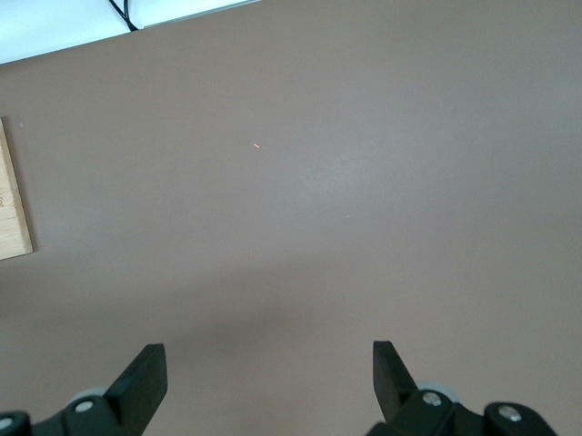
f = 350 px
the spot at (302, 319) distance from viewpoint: 23.3 in
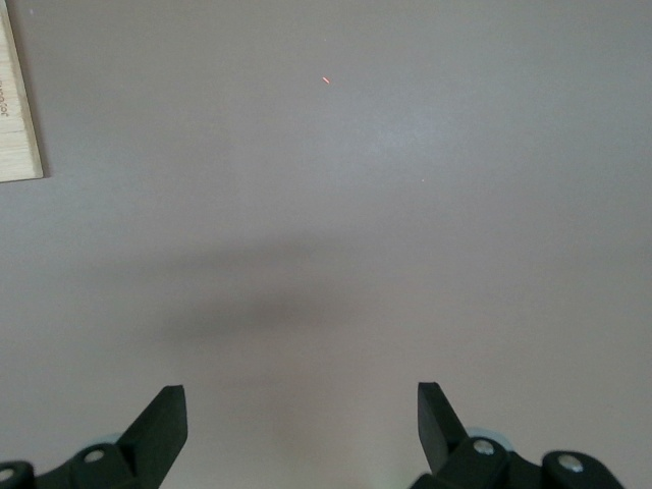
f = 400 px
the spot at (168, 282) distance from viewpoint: 23.0 in
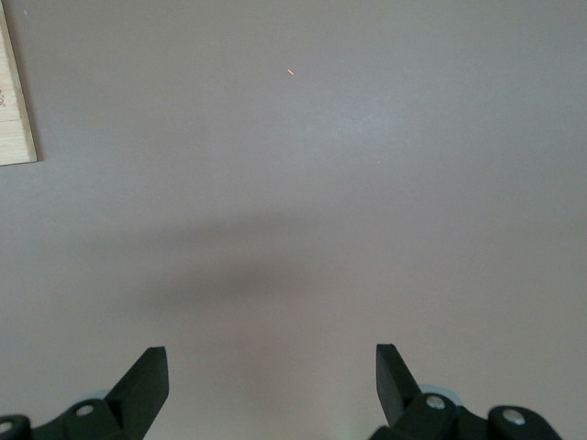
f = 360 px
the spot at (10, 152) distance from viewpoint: 21.4 in
